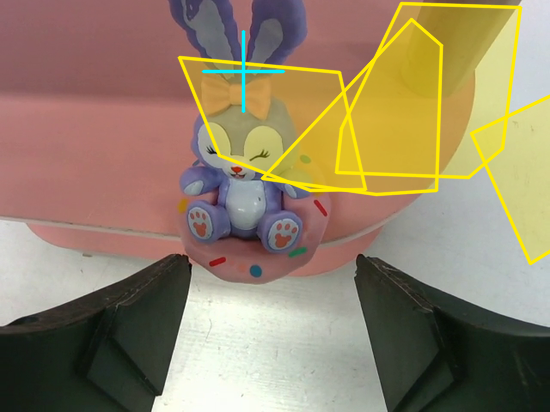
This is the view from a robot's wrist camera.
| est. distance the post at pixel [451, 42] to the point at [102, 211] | 16 cm |
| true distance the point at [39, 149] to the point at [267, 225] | 13 cm |
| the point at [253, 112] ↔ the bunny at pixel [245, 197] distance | 3 cm |
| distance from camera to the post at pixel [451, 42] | 12 cm |
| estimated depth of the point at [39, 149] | 17 cm |
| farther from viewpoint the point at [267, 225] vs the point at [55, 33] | the point at [55, 33] |
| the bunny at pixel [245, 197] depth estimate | 11 cm |
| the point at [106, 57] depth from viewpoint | 18 cm |
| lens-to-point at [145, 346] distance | 10 cm |
